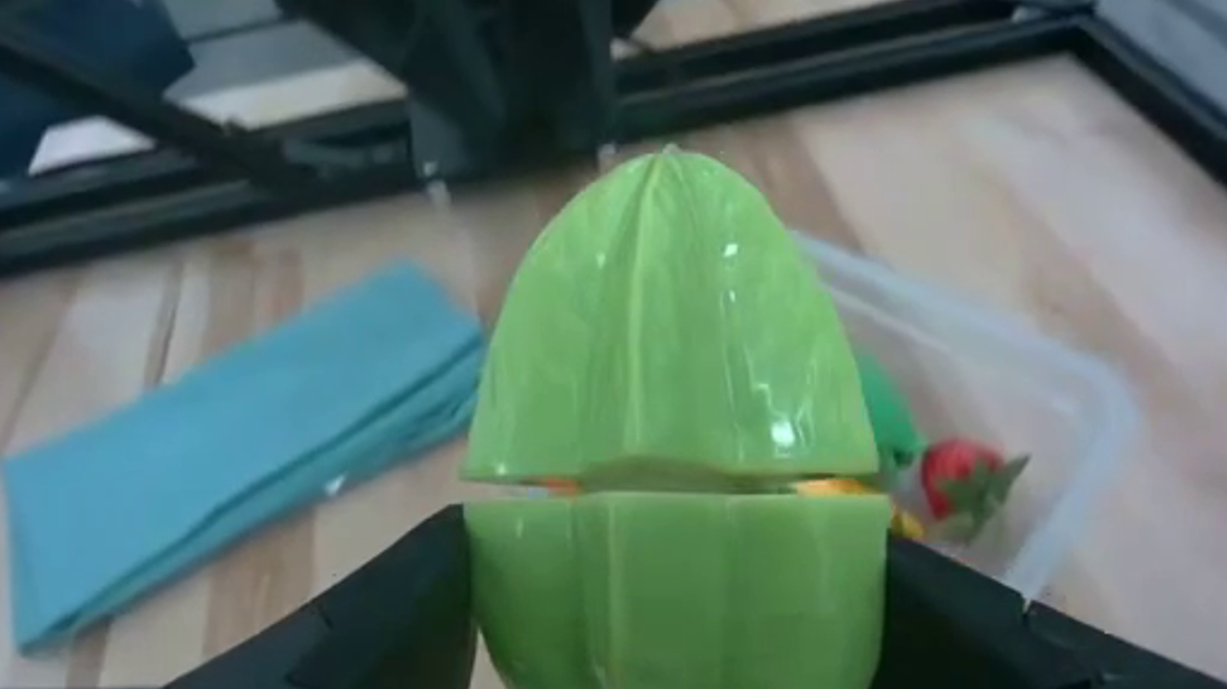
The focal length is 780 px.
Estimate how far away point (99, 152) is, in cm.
55.1
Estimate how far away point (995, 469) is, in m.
0.29
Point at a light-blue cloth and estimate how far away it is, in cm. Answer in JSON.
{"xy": [334, 394], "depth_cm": 37.8}
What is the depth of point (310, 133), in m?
0.52
